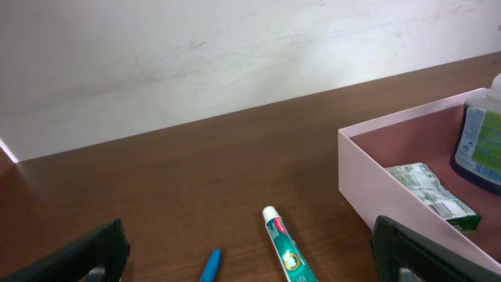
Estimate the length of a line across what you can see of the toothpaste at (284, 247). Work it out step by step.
Physical size ≈ 2.1 cm
Edges: (276, 253), (294, 242)
Size in the image = √((294 − 276)² + (253 − 242)²) = 21 px
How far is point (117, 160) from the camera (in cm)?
52.0
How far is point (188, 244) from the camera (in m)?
0.31
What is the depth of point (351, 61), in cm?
59.1
